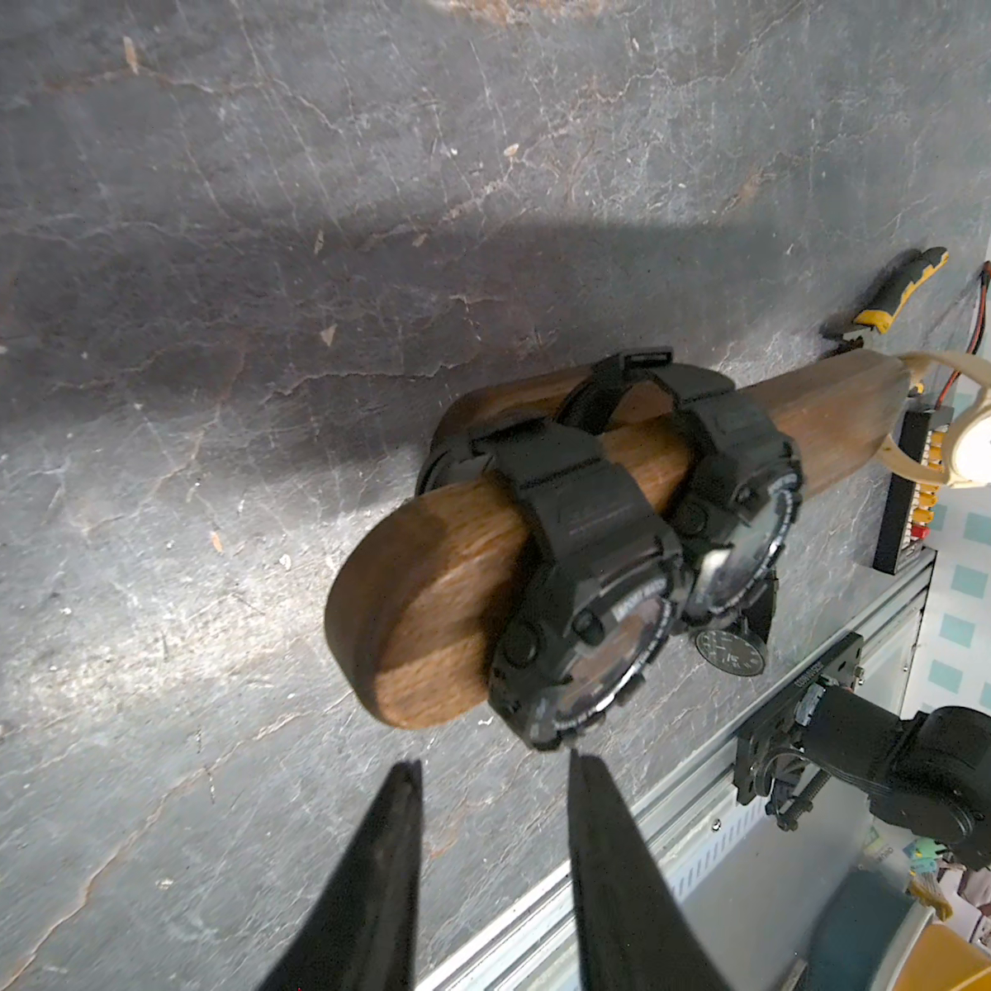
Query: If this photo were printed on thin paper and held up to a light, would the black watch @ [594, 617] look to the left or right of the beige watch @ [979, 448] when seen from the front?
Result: left
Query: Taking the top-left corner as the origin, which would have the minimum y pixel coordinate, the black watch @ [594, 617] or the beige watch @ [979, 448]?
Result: the beige watch
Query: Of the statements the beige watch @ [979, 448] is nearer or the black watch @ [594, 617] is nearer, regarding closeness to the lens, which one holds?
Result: the black watch is nearer
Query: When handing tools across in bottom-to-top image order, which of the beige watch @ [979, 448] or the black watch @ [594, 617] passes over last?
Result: the beige watch
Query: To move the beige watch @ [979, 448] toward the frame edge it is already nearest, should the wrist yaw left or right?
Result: left
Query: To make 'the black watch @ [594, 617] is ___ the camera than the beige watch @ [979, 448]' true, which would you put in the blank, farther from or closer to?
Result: closer to
